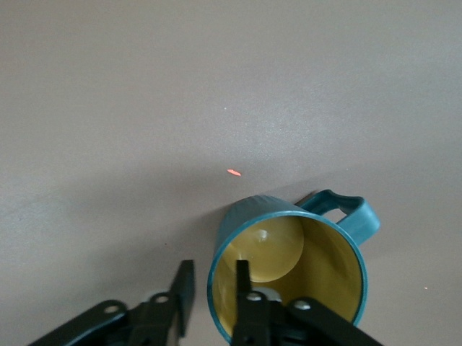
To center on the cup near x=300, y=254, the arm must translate right.
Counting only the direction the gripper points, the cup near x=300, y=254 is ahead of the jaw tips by 6.3 cm.
